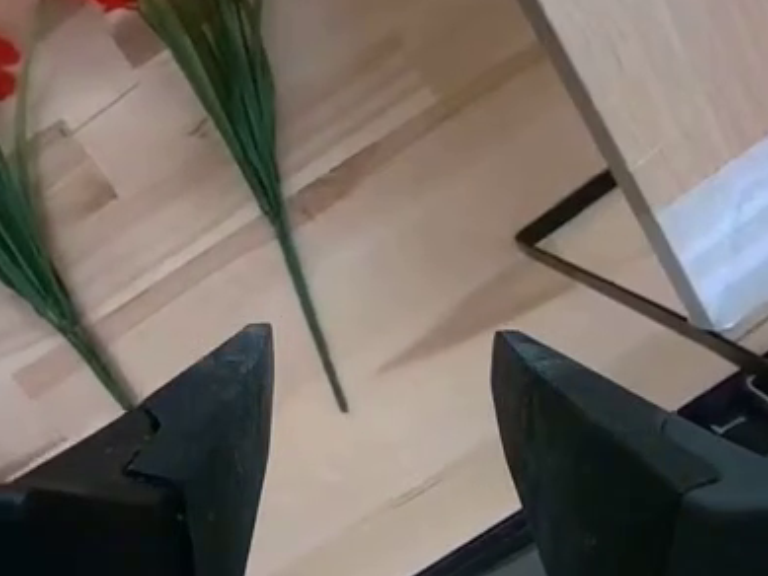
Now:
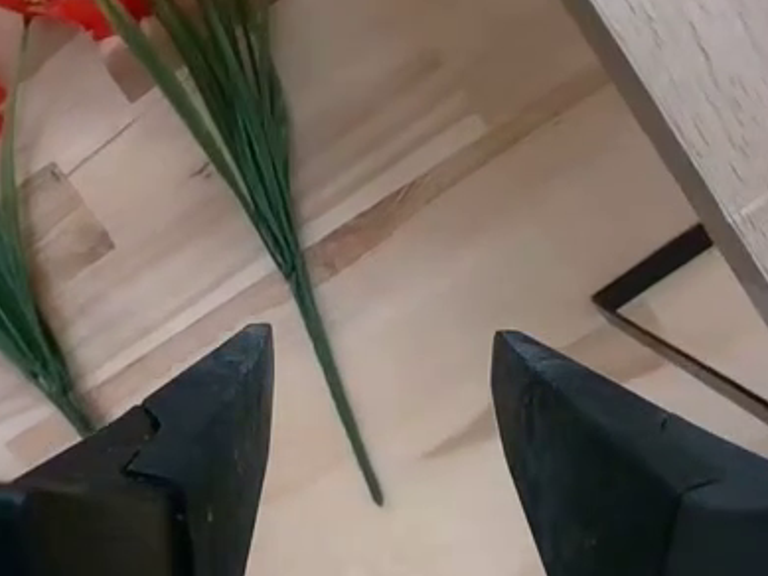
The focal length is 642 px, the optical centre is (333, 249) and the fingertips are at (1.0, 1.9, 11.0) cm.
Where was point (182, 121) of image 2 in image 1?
[191, 87]
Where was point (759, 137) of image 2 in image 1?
[647, 111]
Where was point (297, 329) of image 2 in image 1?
[279, 267]
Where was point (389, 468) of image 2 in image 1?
[353, 382]
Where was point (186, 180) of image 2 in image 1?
[182, 138]
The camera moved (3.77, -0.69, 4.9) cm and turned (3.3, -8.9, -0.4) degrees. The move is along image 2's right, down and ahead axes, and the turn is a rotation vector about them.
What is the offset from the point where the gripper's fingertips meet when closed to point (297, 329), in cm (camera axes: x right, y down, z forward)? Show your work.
In image 1: (279, 267)
Lens distortion: small
With the camera's turn undone = (279, 267) rotated by (-3.3, 8.9, 0.4) degrees = (379, 304)
Shift in x = 379 − 297 = 82 px
Pixels from centre = 379 − 333 = 46 px
Depth = (focal length × move right − pixels from centre × move ahead) ÷ shift = (642 × 3.77 − 46 × 4.9) ÷ 82 = (2420.34 − 225.4) ÷ 82 = 2194.94 ÷ 82 = 26.8 cm
Right of the camera = (x − centre x) × depth ÷ focal length = (297 − 333) × 26.8 ÷ 642 = -1.5 cm
Down from the camera = (y − centre y) × depth ÷ focal length = (329 − 249) × 26.8 ÷ 642 = 3.3 cm
From the fingertips = (right, down, depth) − fingertips = (-1.5, 3.3, 26.8) − (1.0, 1.9, 11.0) = (-2.5, 1.4, 15.8) cm
Between the fingers? no
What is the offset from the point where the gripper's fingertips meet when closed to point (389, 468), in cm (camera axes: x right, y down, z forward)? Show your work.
In image 1: (353, 382)
Lens distortion: small
With the camera's turn undone = (353, 382) rotated by (-3.3, 8.9, 0.4) degrees = (454, 424)
Shift in x = 454 − 389 = 65 px
Pixels from centre = 454 − 333 = 121 px
Depth = (focal length × move right − pixels from centre × move ahead) ÷ shift = (642 × 3.77 − 121 × 4.9) ÷ 65 = (2420.34 − 592.9) ÷ 65 = 1827.44 ÷ 65 = 28.1 cm
Right of the camera = (x − centre x) × depth ÷ focal length = (389 − 333) × 28.1 ÷ 642 = 2.5 cm
Down from the camera = (y − centre y) × depth ÷ focal length = (468 − 249) × 28.1 ÷ 642 = 9.6 cm
From the fingertips = (right, down, depth) − fingertips = (2.5, 9.6, 28.1) − (1.0, 1.9, 11.0) = (1.5, 7.7, 17.1) cm
Between the fingers? no
